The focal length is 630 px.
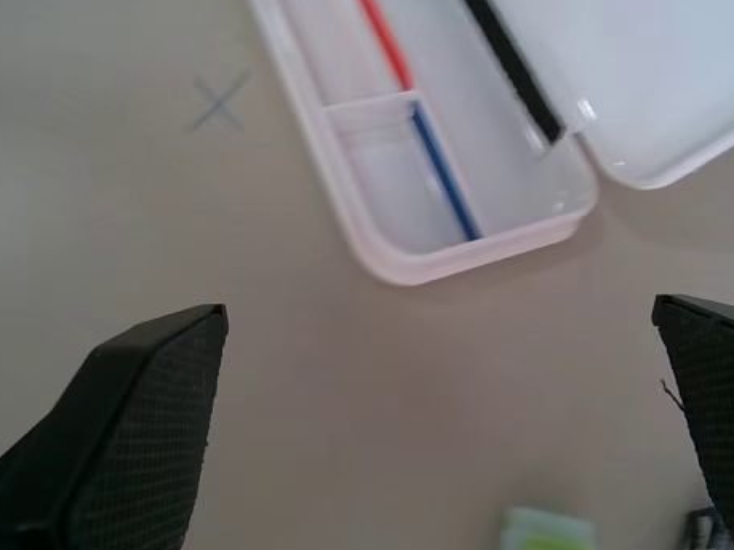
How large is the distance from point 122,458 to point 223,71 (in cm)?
19.8

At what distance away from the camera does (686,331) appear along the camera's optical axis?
9.2cm

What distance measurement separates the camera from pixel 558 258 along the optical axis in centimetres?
21.8

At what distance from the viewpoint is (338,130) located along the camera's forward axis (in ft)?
0.75

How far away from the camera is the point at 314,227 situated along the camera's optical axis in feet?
0.70

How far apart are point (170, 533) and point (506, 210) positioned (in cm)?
17.0

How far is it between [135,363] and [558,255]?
0.568 ft

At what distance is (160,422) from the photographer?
7.5 centimetres

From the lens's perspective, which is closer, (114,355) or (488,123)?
(114,355)

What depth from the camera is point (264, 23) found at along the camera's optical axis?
0.777ft

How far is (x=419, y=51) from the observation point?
0.809 feet

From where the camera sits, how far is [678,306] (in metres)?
0.10

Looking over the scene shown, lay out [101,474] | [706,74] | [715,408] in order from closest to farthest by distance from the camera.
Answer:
[101,474], [715,408], [706,74]

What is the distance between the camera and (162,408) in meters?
0.08

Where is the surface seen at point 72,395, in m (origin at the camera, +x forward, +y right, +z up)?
(0.069, -0.032, -0.013)

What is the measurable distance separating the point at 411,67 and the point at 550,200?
7.4cm

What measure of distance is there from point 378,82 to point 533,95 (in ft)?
0.19

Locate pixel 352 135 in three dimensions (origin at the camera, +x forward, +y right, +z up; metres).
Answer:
(0.228, -0.005, 0.051)

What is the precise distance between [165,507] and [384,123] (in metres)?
0.18

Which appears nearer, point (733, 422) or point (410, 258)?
point (733, 422)

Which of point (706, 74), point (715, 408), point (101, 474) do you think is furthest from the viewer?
point (706, 74)

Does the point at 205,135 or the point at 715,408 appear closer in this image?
the point at 715,408

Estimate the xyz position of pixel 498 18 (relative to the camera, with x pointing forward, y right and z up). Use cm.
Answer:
(24.1, 5.1, 10.0)
